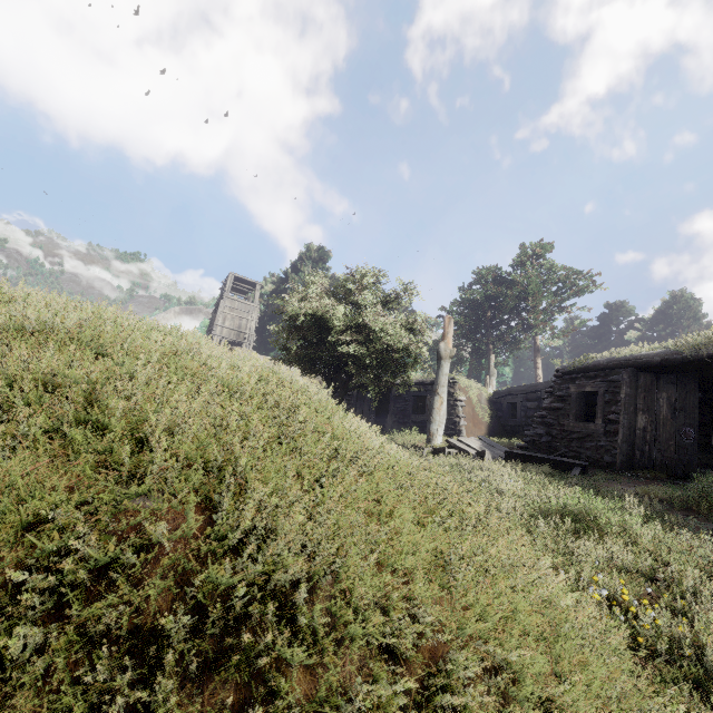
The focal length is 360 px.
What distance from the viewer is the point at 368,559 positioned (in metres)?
1.57

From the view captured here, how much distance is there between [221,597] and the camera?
1.37m

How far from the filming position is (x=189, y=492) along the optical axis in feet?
4.96

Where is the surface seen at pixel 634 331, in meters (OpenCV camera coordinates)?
(30.55, -2.76, 39.19)

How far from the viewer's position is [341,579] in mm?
1572

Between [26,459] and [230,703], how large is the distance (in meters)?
1.21

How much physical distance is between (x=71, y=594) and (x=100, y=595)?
12cm

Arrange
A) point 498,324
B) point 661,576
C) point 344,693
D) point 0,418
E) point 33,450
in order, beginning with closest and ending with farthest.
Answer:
point 344,693
point 33,450
point 0,418
point 661,576
point 498,324

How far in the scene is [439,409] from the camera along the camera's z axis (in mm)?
12195

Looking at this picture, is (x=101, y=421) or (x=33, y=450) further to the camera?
(x=101, y=421)

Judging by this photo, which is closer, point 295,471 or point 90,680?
point 90,680

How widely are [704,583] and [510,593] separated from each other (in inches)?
107

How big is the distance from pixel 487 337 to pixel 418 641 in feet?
97.2

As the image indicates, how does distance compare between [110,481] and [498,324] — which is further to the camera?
[498,324]

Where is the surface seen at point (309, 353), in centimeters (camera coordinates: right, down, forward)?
(-197, -12, 1481)

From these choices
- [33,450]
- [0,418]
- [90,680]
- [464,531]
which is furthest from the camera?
[464,531]

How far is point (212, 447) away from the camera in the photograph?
179 centimetres

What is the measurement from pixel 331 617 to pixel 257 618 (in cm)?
31

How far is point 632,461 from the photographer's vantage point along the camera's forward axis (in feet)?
27.4

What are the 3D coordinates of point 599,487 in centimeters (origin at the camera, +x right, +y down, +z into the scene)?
(463, 249, 678)

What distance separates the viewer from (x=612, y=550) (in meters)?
3.83

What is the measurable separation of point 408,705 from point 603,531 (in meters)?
4.27

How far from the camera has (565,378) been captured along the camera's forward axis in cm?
1083
